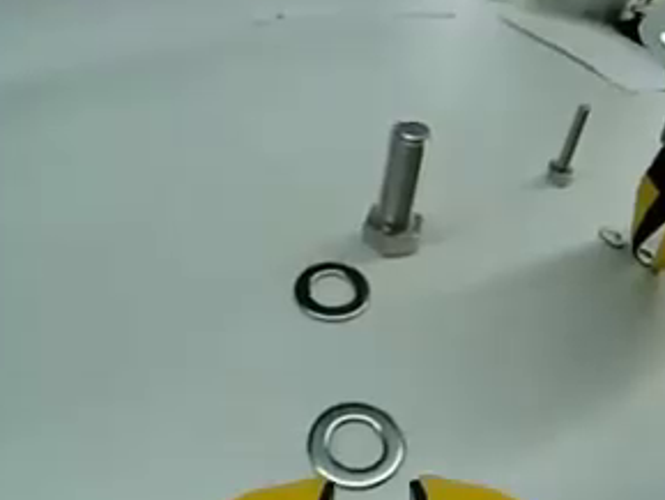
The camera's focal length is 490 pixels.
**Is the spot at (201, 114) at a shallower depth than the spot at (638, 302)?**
no

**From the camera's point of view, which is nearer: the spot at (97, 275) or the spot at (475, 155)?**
spot at (97, 275)

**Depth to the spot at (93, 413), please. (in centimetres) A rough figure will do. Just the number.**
18

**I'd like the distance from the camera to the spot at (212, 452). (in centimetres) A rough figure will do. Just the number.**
17

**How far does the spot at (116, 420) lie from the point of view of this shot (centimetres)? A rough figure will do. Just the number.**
18

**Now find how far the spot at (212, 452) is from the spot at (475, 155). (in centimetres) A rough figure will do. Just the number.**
27

